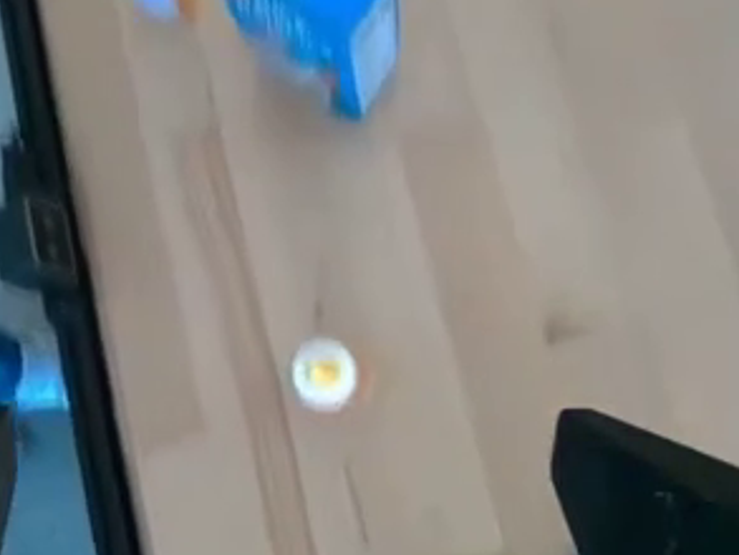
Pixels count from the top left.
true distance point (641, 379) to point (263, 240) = 20.9 centimetres
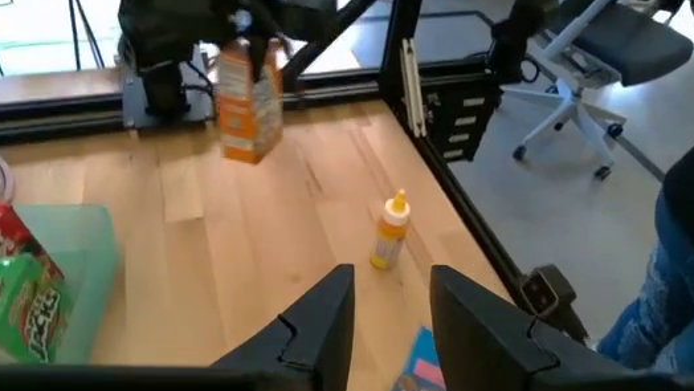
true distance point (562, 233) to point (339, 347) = 184.6 centimetres
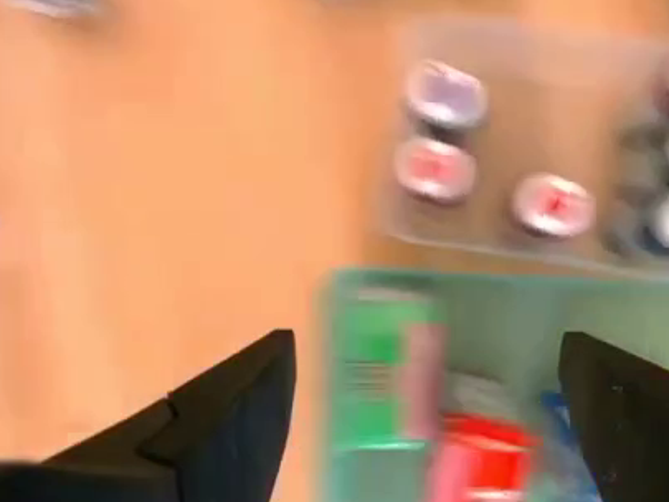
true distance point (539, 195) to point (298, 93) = 19.1 centimetres
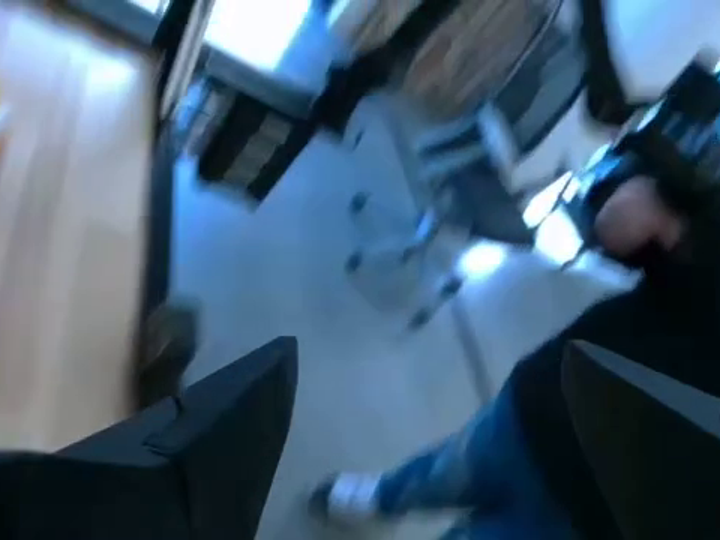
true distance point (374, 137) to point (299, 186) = 94.2 centimetres
